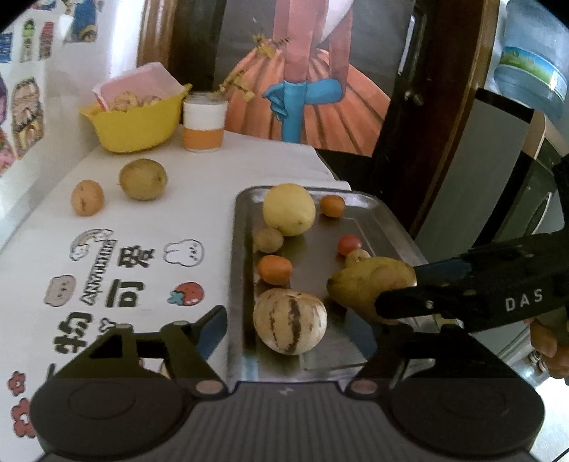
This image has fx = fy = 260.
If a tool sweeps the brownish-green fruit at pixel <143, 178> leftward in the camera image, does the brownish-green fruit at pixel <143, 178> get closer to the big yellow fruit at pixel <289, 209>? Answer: no
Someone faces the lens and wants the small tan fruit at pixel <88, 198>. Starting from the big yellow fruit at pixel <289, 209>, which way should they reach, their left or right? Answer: right
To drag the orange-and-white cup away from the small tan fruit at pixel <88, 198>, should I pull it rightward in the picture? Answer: yes
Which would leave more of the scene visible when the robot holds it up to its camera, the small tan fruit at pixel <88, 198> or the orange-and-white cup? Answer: the small tan fruit
